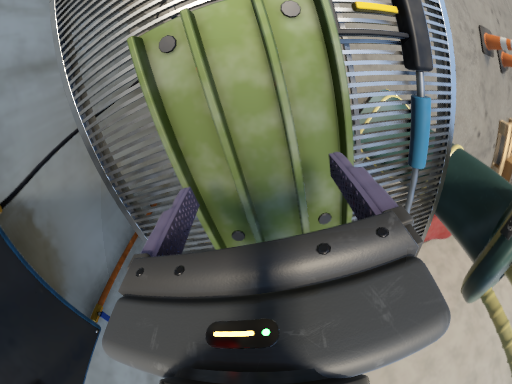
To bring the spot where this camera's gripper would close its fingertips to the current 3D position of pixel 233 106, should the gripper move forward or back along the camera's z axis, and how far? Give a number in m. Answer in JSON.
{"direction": "forward", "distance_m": 0.050}

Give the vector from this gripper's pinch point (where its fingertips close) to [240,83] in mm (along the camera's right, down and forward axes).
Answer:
(-19, -107, 36)

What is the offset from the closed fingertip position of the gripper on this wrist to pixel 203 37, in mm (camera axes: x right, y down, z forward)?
(-58, -154, 6)

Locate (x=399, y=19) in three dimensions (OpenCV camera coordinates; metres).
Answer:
(0.201, -0.241, 0.146)

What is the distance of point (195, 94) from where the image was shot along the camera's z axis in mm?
194

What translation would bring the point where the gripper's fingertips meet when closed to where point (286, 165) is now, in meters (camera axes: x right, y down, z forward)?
(0.035, -0.024, 0.089)

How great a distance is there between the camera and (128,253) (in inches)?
22.47

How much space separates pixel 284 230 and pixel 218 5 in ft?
1.025

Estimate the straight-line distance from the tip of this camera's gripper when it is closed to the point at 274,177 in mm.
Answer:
101

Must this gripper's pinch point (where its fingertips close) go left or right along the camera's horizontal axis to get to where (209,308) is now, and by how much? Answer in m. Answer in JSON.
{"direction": "left", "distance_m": 0.016}

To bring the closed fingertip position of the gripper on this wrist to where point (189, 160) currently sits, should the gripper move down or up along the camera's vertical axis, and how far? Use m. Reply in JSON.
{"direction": "up", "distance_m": 0.031}

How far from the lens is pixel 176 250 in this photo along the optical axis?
0.375 ft

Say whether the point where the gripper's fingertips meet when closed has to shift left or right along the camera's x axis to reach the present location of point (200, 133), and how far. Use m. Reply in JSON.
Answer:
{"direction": "left", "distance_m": 0.068}

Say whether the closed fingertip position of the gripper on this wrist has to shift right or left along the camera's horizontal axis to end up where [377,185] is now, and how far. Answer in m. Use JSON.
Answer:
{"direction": "right", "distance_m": 0.062}

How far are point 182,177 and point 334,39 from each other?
0.224 meters

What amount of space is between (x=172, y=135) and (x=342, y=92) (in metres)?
0.192

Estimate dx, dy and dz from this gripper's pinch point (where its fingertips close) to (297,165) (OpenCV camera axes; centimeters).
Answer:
(4.3, -2.1, 6.3)

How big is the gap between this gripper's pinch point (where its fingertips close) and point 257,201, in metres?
0.120

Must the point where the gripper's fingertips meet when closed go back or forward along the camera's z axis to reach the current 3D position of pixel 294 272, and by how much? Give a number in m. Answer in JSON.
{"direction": "back", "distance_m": 0.099}

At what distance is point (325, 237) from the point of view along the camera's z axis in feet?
0.199
